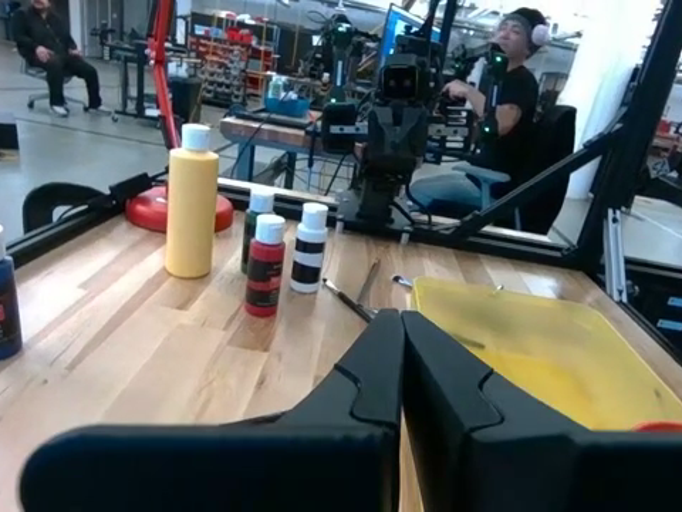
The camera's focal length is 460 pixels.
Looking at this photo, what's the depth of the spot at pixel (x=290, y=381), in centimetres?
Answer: 39.0 centimetres.
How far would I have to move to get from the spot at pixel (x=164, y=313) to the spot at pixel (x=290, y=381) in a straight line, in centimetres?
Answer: 15.6 centimetres.
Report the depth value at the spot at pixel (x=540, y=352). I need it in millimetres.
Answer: 483 millimetres.
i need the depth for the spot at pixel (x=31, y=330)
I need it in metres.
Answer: 0.400 metres.
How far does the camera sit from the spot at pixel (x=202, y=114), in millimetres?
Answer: 4622 millimetres.
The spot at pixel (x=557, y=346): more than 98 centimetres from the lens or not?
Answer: No.
